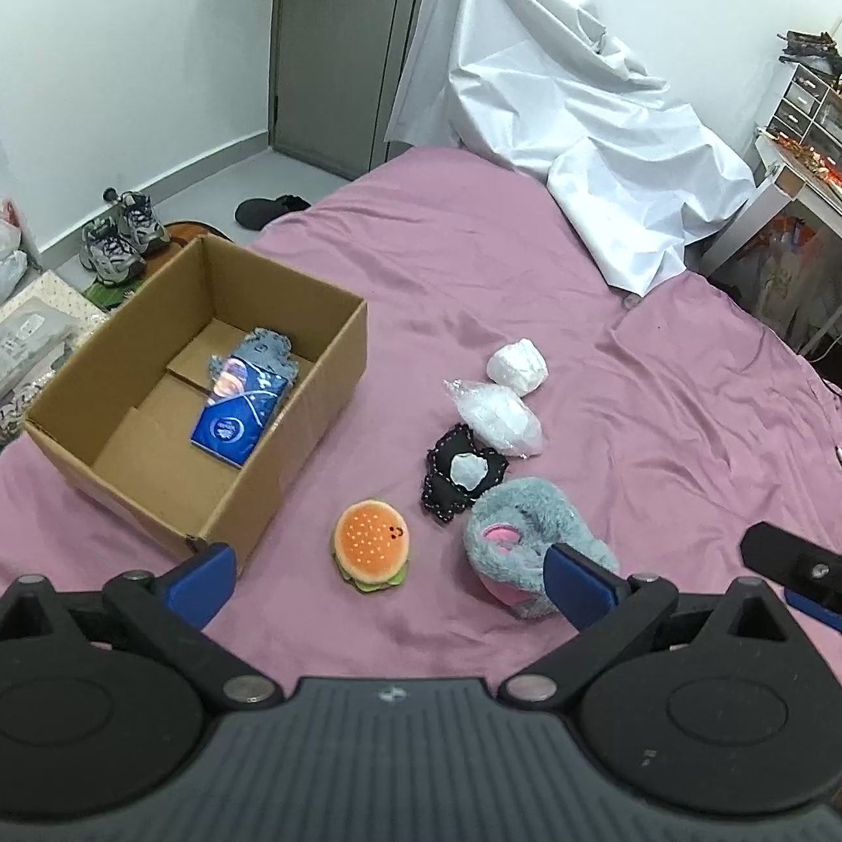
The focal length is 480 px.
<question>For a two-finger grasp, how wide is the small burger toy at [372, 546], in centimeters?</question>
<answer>approximately 5.1 cm</answer>
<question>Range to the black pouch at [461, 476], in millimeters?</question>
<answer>approximately 343 mm</answer>
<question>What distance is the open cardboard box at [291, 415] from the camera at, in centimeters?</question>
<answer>approximately 27.5 cm</answer>
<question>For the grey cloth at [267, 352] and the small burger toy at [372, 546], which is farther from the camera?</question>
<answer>the grey cloth</answer>
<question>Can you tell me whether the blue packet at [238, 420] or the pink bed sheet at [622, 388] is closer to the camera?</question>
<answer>the blue packet</answer>
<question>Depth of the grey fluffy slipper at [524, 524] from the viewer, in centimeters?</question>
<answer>approximately 28.7 cm</answer>
